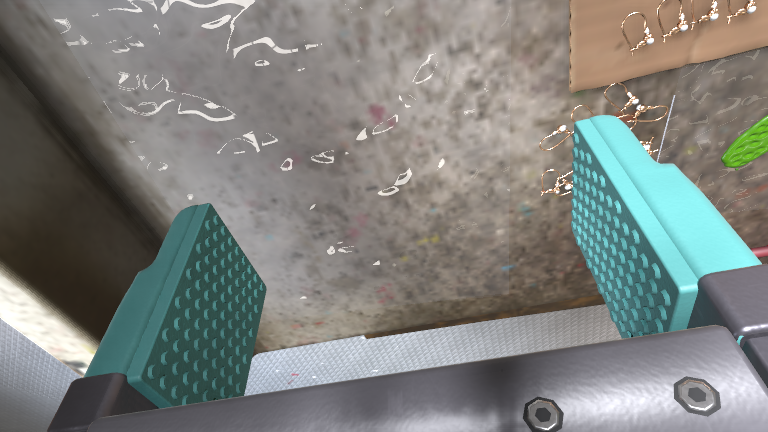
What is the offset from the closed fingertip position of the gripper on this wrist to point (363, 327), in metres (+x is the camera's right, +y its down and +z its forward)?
(-0.019, 0.080, 0.203)

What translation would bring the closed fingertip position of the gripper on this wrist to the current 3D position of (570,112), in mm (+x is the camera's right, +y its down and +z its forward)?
(85, -49, 90)

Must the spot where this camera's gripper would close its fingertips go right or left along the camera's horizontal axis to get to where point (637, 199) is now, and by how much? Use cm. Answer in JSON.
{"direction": "right", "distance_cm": 4.4}

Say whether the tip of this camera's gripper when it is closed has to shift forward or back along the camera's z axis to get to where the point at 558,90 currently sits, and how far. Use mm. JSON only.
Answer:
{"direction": "forward", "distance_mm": 82}

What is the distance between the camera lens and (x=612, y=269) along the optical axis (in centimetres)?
10.5

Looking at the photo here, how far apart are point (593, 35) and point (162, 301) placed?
18.8cm

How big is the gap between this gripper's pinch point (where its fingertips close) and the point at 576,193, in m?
0.048

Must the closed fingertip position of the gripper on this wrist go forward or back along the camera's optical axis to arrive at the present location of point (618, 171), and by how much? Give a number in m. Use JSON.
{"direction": "back", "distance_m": 0.036}

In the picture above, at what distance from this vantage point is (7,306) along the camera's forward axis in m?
0.198

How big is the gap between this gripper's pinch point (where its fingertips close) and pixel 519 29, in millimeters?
113

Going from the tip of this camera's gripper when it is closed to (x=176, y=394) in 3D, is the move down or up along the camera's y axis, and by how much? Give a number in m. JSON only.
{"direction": "down", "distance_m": 0.037}

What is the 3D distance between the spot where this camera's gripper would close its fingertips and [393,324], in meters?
0.216

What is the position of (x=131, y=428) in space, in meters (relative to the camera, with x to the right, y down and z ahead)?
(-0.039, 0.033, 0.072)

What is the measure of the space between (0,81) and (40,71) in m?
0.015

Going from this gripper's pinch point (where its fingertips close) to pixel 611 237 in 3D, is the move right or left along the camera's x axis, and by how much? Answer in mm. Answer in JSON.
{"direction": "right", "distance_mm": 44}

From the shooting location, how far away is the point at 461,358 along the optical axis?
189.4 cm

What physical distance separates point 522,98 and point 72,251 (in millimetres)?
220

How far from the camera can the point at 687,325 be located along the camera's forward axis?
3.12 inches

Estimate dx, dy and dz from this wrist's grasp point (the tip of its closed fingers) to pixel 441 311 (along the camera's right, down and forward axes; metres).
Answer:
(0.036, 0.066, 0.193)

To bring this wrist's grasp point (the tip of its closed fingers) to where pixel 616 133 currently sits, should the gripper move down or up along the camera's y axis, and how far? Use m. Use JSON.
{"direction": "up", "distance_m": 0.018}
